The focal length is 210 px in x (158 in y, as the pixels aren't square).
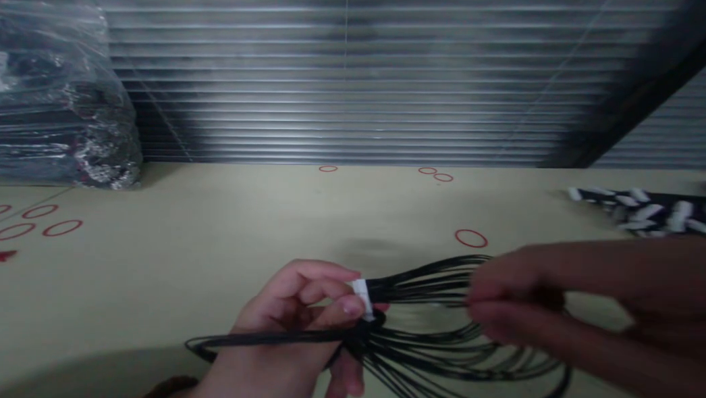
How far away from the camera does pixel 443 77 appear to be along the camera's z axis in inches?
15.24

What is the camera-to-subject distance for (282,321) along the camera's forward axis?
127mm

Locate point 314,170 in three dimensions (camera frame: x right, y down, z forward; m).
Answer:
(-0.085, -0.083, 0.450)

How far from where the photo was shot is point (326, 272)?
0.451 feet

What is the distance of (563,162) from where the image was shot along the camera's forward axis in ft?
1.663

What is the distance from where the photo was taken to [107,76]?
279 mm

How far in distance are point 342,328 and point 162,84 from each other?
56.8 cm

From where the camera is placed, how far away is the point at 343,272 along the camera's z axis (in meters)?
0.138

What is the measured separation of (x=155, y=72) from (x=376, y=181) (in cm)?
47.8

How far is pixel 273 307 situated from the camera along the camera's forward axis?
0.413ft

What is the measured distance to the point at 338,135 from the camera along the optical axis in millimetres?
447

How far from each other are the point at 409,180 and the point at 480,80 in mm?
260

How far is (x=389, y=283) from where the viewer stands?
0.141 m

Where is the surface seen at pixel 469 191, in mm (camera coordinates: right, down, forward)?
(202, -19, 398)

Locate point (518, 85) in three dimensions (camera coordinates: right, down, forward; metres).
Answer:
(0.294, -0.272, 0.410)

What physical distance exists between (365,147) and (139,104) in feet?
1.518
